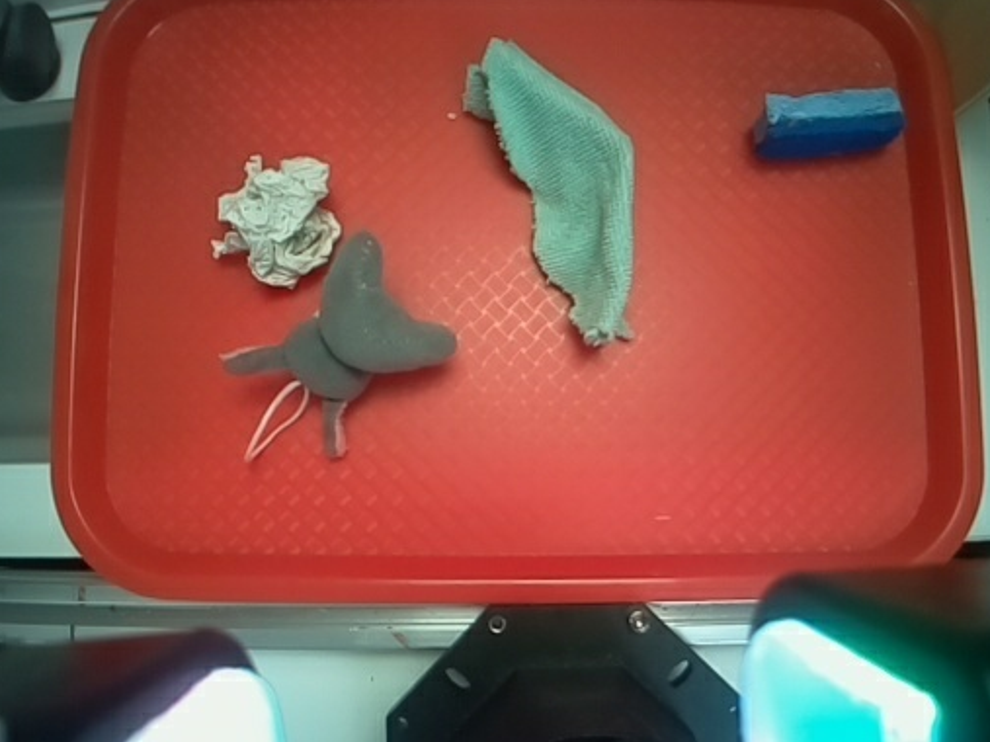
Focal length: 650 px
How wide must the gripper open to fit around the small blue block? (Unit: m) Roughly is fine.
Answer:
0.03 m
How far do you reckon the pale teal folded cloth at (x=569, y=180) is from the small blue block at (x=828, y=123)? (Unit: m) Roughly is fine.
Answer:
0.12 m
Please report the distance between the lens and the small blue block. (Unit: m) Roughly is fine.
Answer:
0.27 m
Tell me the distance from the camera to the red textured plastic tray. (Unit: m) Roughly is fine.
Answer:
0.29 m
